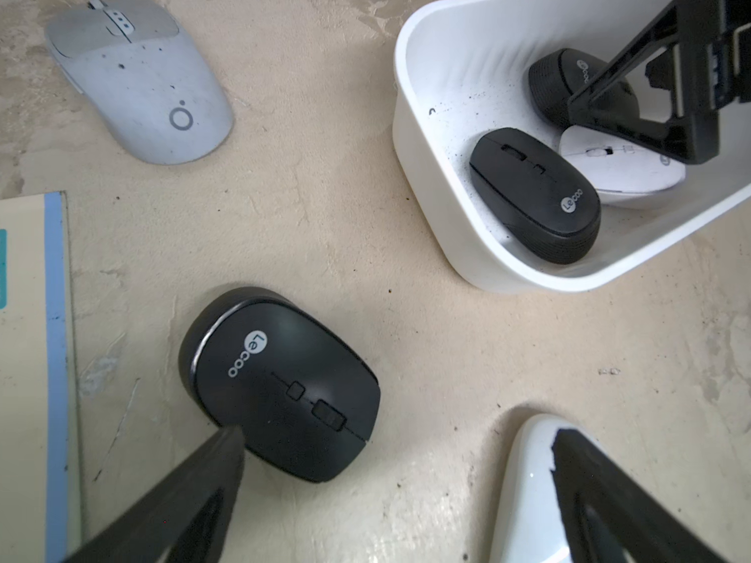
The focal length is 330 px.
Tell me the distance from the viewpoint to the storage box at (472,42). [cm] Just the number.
21.2
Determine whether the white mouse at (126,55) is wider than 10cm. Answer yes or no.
No.
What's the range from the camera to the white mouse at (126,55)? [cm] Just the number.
16.1
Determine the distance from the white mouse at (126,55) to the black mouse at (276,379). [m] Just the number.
0.162
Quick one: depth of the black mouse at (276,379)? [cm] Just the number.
14.2
